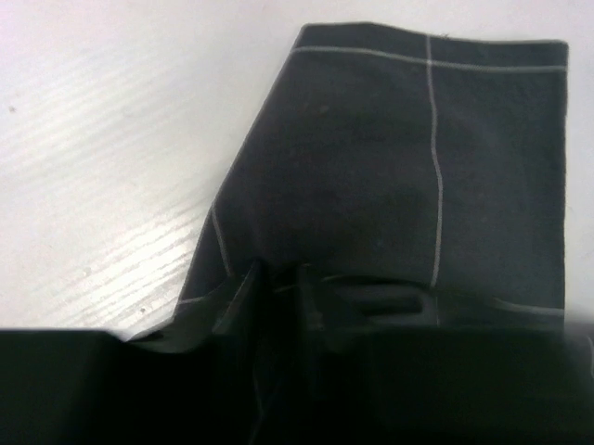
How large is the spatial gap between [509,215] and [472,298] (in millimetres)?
38

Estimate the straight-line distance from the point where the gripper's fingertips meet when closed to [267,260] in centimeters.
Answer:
1.1

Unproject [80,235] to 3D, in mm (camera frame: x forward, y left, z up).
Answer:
(137, 81, -2)

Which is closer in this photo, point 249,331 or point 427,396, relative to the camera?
point 427,396

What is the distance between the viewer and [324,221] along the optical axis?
0.469 ft

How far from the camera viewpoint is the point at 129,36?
139 millimetres

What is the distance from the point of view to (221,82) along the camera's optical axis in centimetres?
14.3

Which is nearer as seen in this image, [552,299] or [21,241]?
[21,241]

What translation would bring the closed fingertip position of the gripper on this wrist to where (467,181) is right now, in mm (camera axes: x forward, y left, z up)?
(0, -78, 37)

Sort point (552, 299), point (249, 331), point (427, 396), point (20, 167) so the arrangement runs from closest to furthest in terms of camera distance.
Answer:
point (427, 396) < point (249, 331) < point (20, 167) < point (552, 299)

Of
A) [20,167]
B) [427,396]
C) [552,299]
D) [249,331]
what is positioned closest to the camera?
[427,396]

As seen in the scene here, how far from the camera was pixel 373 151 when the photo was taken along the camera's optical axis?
14.6cm

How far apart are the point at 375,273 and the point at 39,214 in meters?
0.13

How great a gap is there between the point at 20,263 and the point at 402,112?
16.0cm

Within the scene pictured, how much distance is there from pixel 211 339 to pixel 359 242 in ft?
0.28

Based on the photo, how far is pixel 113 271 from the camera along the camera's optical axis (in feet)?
0.46

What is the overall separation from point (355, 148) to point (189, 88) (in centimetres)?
7.0

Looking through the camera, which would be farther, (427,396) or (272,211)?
(272,211)

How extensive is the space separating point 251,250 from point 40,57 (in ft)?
0.35

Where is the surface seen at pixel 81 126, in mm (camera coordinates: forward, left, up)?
(137, 81, 39)

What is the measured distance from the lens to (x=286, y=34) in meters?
0.14

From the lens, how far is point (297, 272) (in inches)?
5.18

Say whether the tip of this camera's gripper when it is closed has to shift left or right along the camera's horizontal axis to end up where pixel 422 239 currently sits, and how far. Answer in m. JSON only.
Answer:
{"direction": "right", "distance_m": 0.058}

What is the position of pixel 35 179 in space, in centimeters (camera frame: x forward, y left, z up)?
(13.5, 9.7, 1.9)

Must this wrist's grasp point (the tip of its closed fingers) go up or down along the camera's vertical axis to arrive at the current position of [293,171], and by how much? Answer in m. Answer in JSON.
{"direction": "up", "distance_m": 0.039}

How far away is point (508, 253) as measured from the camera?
15.2 cm

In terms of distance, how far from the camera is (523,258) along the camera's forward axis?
15.3 cm
